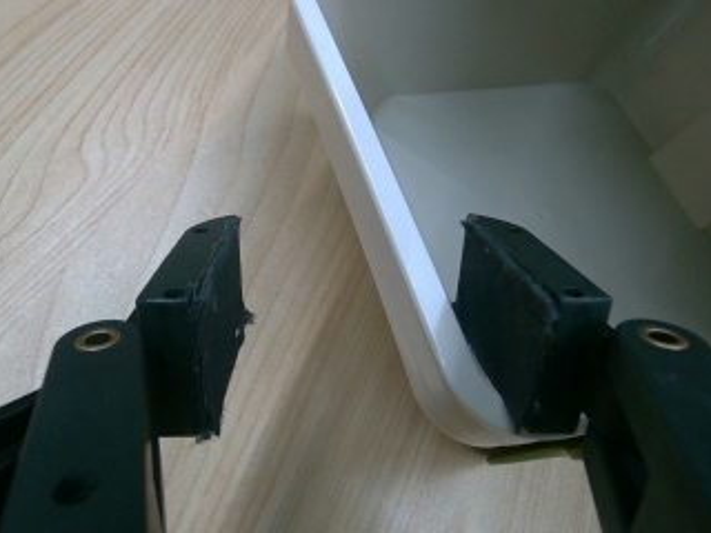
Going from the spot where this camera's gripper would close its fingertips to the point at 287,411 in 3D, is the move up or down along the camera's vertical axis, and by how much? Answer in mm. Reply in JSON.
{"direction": "down", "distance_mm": 35}

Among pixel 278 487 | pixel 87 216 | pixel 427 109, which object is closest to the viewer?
pixel 278 487

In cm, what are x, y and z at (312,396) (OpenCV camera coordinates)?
(-1.3, 3.8, 13.9)

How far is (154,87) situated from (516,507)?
18.9 cm

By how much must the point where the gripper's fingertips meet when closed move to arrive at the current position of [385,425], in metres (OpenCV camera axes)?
(0.007, 0.040, 0.027)

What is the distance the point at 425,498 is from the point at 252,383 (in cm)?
5.8

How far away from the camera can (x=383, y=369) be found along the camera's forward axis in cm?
14.8

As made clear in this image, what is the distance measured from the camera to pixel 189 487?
121 millimetres

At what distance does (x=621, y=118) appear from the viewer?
0.704 ft

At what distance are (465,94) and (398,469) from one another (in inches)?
5.95

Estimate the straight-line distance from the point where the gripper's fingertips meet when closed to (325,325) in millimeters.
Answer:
41

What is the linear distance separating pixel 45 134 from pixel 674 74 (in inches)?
9.33

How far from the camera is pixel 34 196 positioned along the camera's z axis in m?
0.148

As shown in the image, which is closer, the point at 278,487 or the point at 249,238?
the point at 278,487

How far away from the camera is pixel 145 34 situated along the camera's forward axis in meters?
0.192

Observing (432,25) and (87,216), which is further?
(432,25)

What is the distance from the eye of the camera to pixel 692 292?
179 millimetres

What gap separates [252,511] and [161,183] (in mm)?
108

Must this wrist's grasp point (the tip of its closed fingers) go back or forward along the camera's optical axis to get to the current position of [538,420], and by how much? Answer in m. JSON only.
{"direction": "back", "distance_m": 0.032}

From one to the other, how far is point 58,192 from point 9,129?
33 mm

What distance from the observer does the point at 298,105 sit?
0.192m

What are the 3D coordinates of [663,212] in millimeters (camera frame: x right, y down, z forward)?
(118, -21, 194)

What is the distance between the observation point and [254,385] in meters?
0.137

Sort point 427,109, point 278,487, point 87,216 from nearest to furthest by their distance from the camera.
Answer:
point 278,487 < point 87,216 < point 427,109

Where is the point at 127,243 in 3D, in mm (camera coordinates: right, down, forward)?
(-73, -7, 148)

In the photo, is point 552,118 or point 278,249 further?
point 552,118

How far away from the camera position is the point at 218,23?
8.06 inches
